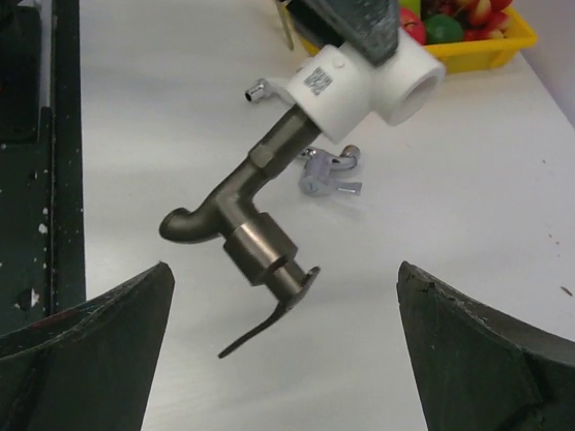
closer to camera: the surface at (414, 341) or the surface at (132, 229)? the surface at (414, 341)
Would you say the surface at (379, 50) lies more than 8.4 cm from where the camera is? yes
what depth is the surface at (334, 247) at 41.8 cm
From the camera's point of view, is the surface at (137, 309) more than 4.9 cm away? yes
